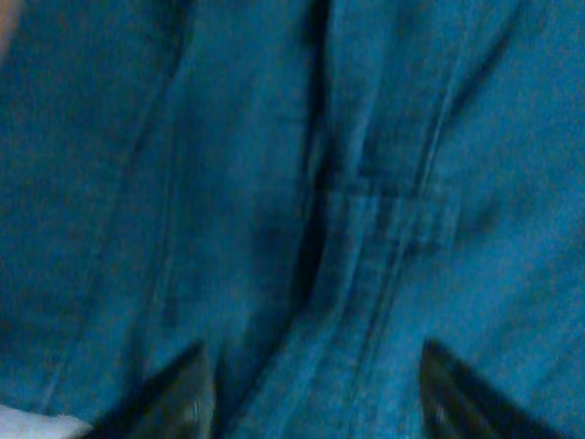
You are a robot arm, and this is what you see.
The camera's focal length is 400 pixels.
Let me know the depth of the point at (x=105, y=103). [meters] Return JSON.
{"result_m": 0.120}
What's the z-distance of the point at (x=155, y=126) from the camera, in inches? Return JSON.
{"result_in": 4.9}
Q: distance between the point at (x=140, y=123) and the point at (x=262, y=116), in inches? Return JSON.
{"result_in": 1.4}
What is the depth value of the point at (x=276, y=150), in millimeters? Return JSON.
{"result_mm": 127}
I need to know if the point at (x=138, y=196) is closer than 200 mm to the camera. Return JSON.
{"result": true}
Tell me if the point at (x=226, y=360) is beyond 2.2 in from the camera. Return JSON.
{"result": true}
